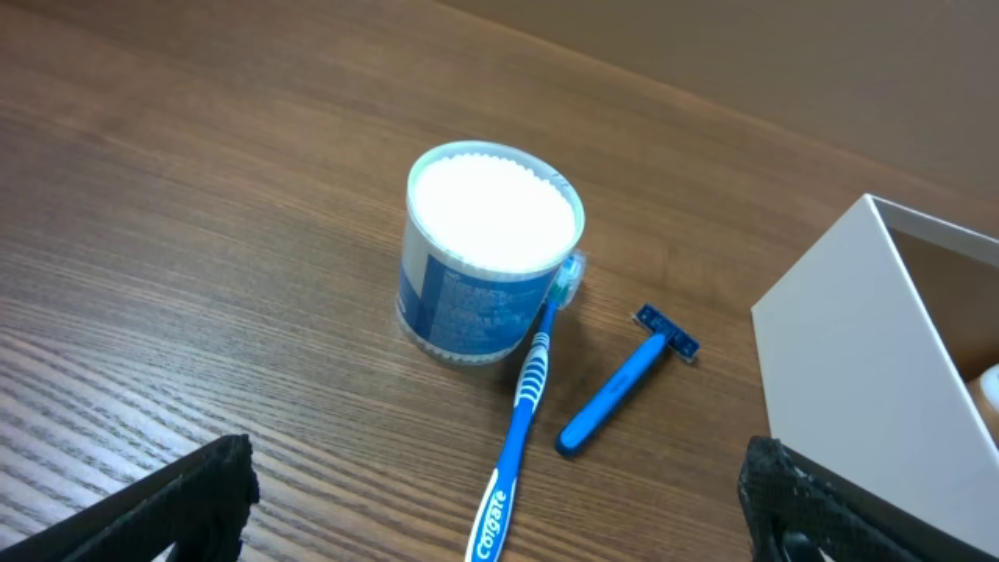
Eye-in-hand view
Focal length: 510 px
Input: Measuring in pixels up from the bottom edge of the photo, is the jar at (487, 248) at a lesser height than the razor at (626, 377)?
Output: no
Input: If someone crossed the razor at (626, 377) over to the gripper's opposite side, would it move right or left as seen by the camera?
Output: left
